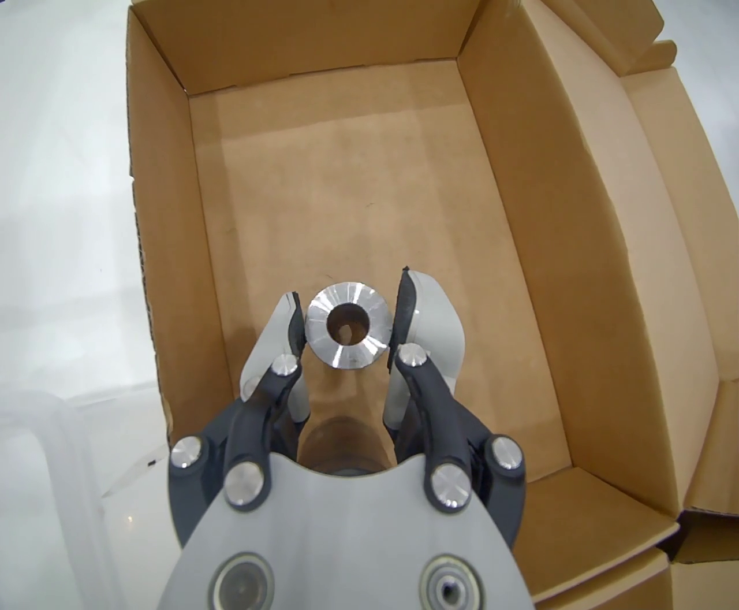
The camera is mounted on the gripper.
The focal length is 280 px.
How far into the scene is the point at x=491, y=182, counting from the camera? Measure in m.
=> 0.189
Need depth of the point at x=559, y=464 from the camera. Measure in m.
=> 0.169
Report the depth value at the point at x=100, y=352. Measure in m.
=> 0.164
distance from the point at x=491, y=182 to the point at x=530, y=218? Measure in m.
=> 0.041
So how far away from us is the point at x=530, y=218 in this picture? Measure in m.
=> 0.168
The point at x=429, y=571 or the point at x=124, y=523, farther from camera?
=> point at x=124, y=523
